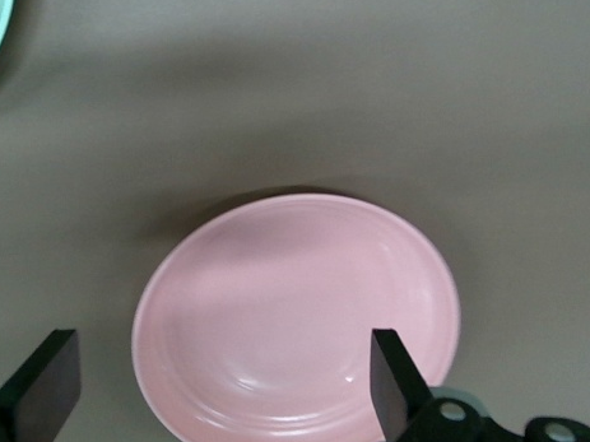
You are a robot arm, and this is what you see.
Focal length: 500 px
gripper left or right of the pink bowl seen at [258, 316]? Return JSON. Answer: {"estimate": "left"}
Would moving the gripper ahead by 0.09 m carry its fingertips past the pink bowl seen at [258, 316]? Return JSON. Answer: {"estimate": false}
